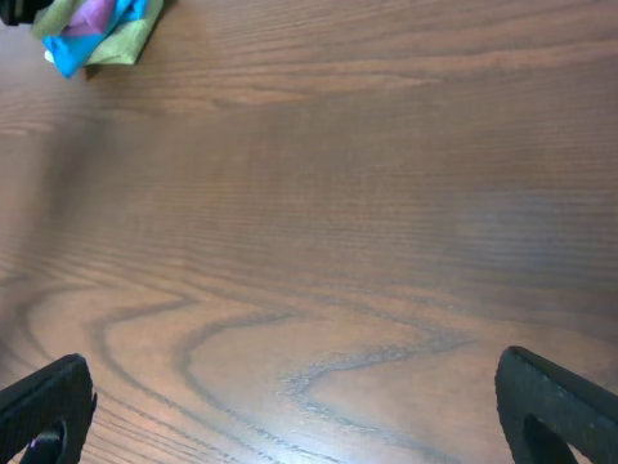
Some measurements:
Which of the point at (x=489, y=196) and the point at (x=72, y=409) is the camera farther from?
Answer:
The point at (x=489, y=196).
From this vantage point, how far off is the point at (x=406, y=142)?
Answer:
29.6 centimeters.
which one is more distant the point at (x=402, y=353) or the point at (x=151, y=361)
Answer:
The point at (x=151, y=361).
